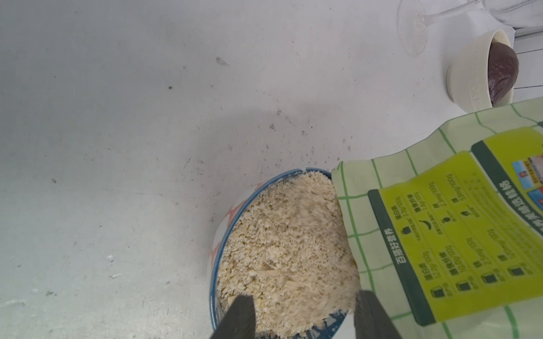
The range from the camera to pixel (183,234) is 0.190 meters.
The distance between the camera and pixel (418,63) comes out to 0.341 meters.
The range from the camera to pixel (460,271) is 0.122 meters.
